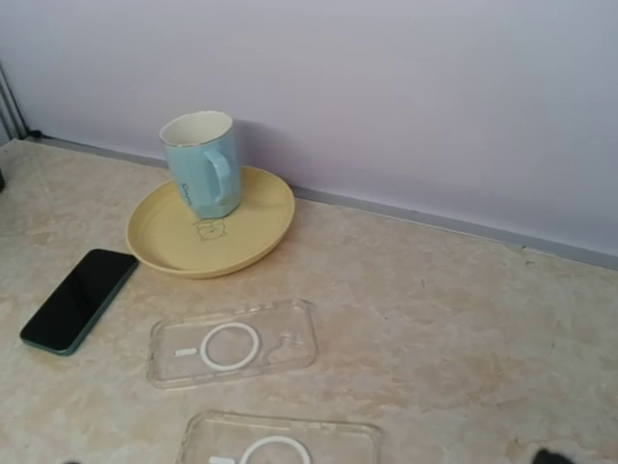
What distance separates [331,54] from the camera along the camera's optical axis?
0.517m

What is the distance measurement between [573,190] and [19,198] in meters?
0.747

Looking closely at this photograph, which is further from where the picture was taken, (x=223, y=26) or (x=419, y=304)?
(x=223, y=26)

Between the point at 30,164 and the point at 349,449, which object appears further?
the point at 30,164

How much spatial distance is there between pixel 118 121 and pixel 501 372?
0.652 m

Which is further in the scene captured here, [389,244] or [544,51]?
[389,244]

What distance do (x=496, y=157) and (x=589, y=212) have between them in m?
0.120

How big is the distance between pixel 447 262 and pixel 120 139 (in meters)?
0.554

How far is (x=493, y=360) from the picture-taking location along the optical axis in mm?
408

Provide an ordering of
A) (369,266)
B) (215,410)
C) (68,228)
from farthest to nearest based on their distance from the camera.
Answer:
(68,228), (369,266), (215,410)

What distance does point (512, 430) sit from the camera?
0.355 meters

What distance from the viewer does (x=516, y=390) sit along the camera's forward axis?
0.382m

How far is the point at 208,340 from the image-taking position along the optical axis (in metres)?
0.454

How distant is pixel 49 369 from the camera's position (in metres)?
0.438

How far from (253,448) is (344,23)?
1.352ft

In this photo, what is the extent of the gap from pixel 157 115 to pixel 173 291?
12.15 inches

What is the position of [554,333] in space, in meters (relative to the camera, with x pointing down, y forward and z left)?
(0.093, 0.422, -0.232)

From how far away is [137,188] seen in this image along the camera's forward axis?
67.1cm

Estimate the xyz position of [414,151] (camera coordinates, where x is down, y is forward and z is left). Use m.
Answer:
(-0.092, 0.547, -0.125)

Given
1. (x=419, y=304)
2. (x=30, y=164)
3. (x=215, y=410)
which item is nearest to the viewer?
(x=215, y=410)

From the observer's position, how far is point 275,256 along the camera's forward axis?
0.537 m

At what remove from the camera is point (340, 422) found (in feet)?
1.239

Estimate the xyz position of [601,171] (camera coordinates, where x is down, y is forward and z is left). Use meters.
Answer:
(-0.062, 0.458, -0.304)
